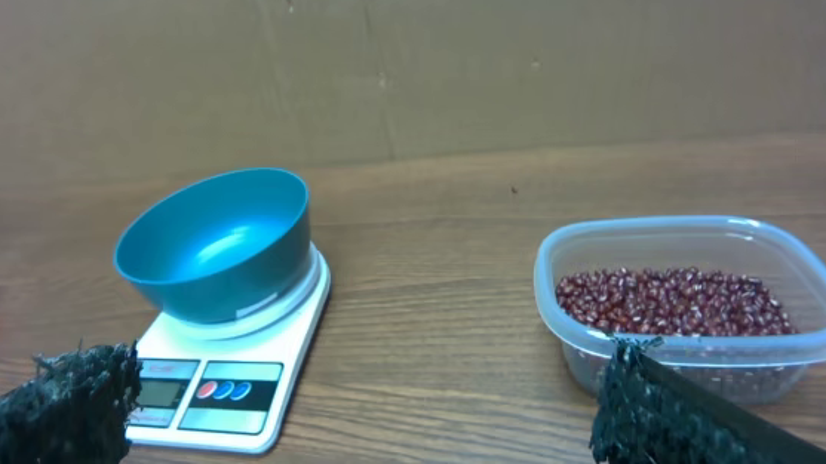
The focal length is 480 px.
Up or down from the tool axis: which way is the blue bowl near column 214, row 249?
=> Down.
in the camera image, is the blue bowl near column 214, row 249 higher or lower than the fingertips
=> Higher.
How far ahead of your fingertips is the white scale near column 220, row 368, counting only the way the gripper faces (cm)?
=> 20.9 centimeters.
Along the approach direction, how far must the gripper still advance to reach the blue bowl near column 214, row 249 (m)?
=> 0.337 meters.
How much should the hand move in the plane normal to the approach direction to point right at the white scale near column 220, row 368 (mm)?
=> Left 119 millimeters, down 204 millimeters.
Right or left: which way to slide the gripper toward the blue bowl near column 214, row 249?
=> Left.
